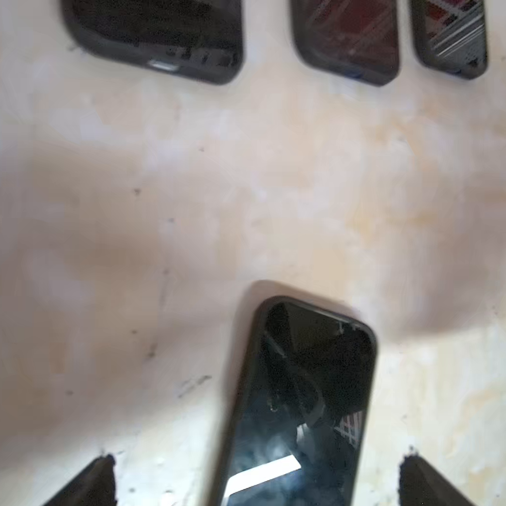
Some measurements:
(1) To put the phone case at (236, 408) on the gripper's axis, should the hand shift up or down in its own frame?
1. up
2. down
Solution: 2. down
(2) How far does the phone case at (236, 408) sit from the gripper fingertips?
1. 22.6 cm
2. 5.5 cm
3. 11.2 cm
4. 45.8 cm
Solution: 2. 5.5 cm
